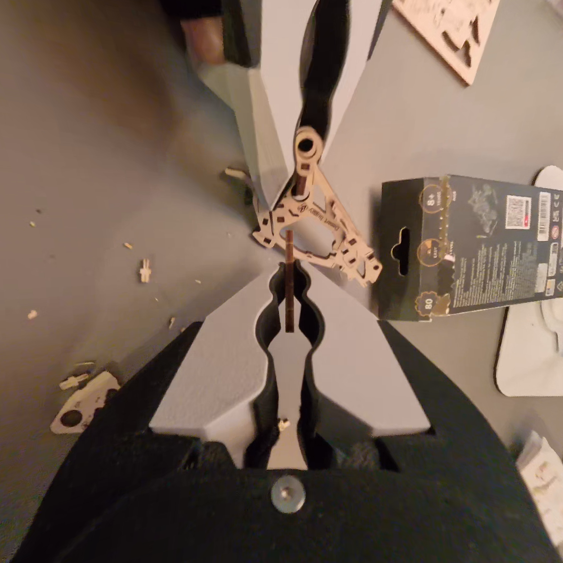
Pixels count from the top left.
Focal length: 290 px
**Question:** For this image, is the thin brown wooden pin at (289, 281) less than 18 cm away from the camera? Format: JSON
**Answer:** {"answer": true}

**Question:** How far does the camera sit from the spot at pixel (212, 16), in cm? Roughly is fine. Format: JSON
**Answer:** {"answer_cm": 10}

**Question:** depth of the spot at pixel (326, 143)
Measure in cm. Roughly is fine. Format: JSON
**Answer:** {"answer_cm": 14}

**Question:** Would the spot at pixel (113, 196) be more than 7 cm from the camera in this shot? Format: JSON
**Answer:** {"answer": true}

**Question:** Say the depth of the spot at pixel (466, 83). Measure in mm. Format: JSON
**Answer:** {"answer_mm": 225}

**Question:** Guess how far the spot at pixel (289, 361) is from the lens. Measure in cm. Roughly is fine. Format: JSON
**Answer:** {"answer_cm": 18}

